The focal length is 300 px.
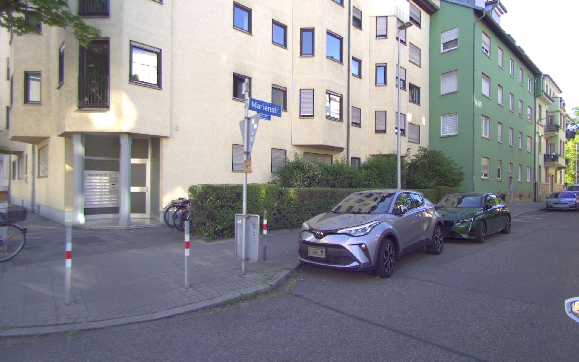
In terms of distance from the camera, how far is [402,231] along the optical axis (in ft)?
19.3

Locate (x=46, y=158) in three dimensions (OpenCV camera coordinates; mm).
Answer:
(-9647, -921, 11705)

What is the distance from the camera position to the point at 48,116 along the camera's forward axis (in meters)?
11.5

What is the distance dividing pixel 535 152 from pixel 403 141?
85.3ft

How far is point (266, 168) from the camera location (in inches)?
504

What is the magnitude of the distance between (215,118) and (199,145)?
1.20 meters

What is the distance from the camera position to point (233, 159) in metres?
11.7

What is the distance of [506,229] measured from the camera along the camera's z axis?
10.5 metres

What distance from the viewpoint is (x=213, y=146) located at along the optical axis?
11.2 meters

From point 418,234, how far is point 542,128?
132 ft

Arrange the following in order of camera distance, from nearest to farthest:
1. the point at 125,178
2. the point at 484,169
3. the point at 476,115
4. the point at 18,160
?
the point at 125,178
the point at 18,160
the point at 476,115
the point at 484,169

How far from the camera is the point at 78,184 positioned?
9.37 meters

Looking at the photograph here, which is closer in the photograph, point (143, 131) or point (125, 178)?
point (125, 178)

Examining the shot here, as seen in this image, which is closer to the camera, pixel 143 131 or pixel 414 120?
pixel 143 131

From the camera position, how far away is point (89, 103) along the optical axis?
29.2 ft

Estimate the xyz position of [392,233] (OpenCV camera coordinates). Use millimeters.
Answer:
(1883, 905, 5536)

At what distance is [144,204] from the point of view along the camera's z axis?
1136cm

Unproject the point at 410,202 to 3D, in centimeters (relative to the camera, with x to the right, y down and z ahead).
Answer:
(263, 40, 656)

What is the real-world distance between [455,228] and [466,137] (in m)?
14.7

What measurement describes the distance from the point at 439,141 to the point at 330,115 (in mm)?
11964

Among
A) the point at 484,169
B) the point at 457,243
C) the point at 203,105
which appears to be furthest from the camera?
the point at 484,169

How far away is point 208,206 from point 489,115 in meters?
23.7

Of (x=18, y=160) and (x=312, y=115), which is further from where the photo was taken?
(x=18, y=160)
